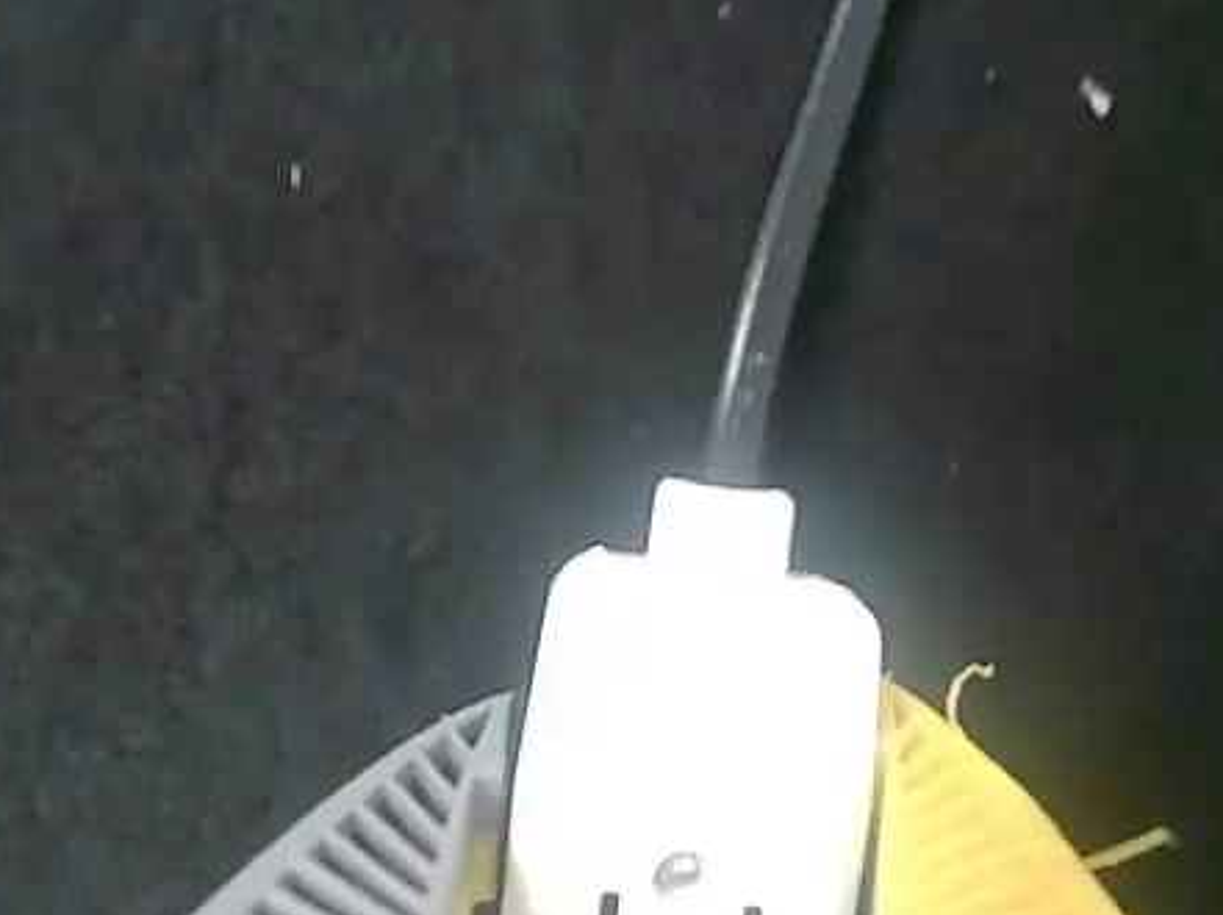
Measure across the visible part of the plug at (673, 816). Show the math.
Physical size ≈ 2.9 cm
Edges: (511, 800), (864, 836)
Size in the image = √((864 - 511)² + (836 - 800)²) = 355 px
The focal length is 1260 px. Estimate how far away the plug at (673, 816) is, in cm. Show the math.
Depth = focal length · physical size / size in the image = 1260 · 2.9 / 355 = 10.3 cm
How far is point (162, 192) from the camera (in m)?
0.107
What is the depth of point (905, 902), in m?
0.096
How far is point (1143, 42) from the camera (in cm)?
10.9
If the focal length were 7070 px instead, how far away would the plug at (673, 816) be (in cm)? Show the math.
Depth = focal length · physical size / size in the image = 7070 · 2.9 / 355 = 57.8 cm
